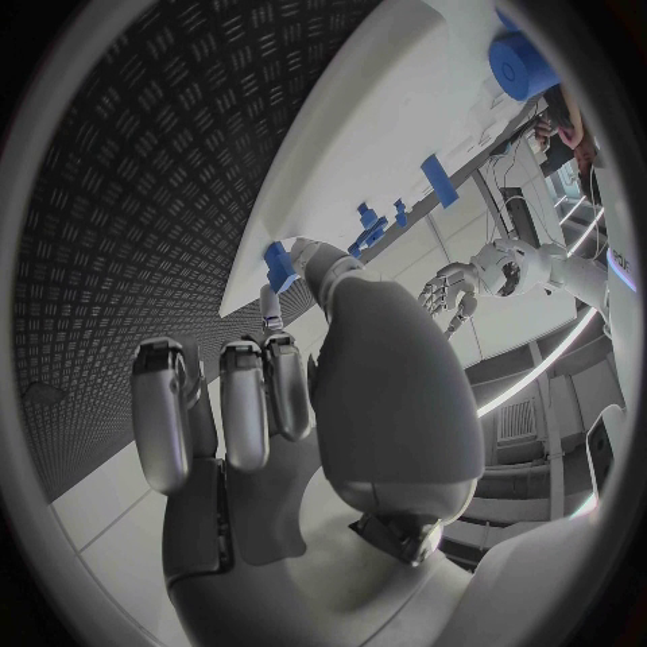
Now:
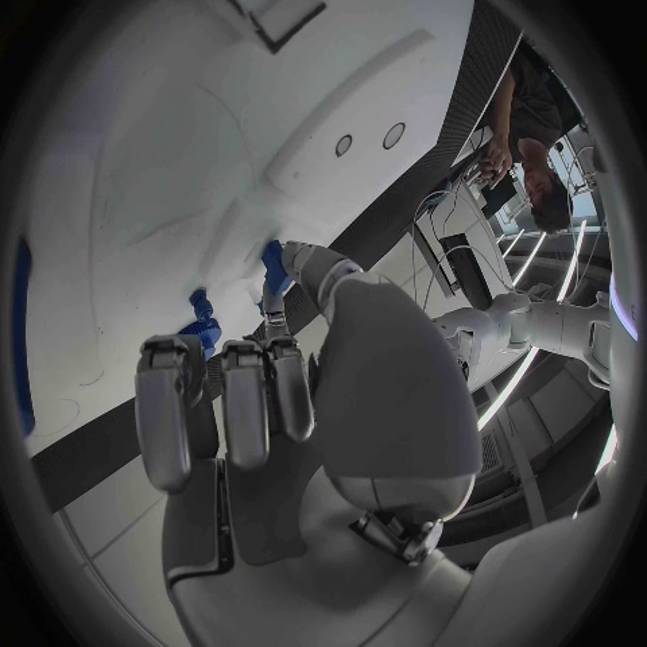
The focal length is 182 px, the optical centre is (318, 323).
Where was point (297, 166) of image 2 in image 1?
[453, 156]
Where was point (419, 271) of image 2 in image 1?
[479, 217]
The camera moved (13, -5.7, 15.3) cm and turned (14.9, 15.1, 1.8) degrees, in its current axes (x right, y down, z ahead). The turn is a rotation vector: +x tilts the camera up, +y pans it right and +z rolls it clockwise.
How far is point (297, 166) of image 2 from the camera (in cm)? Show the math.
In image 1: (453, 156)
Lens distortion: too large to triangulate
Estimated depth ≈ 8.6 cm
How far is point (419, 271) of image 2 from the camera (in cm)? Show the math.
In image 1: (479, 217)
Lens distortion: too large to triangulate
Estimated depth ≈ 122.3 cm
